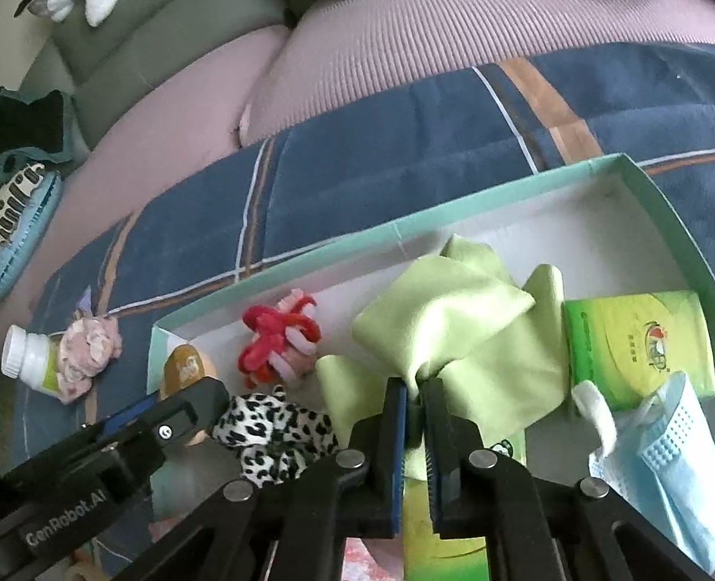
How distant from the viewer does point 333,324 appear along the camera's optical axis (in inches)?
7.42

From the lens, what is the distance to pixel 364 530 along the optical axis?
2.52 inches

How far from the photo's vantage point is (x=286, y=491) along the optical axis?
0.243ft

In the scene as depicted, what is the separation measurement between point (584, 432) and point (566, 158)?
0.497 ft

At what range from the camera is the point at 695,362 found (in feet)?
0.29

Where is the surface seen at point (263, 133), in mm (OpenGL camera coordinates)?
(-110, 174, -371)

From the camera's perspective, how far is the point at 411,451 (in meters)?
0.11

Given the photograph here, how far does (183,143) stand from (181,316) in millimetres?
355

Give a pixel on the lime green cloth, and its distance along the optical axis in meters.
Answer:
[455, 314], 0.125 meters

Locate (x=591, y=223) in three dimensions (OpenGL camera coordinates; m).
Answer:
(0.116, 0.034, -0.152)

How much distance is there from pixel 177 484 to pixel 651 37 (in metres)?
0.56

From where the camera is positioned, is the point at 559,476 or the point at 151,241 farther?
the point at 151,241

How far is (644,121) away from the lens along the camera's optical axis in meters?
0.16

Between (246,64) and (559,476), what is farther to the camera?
(246,64)

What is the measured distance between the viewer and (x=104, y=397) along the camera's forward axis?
260 mm

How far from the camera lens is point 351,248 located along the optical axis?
0.18 meters

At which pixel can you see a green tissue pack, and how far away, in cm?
(643, 343), 10.2 cm

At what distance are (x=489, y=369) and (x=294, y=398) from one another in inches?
3.92

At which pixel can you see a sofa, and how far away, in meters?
[461, 32], 0.293 meters

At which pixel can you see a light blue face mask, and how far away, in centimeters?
(678, 467), 6.8 centimeters

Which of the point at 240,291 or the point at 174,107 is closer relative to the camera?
the point at 240,291

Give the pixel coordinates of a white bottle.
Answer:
(29, 358)
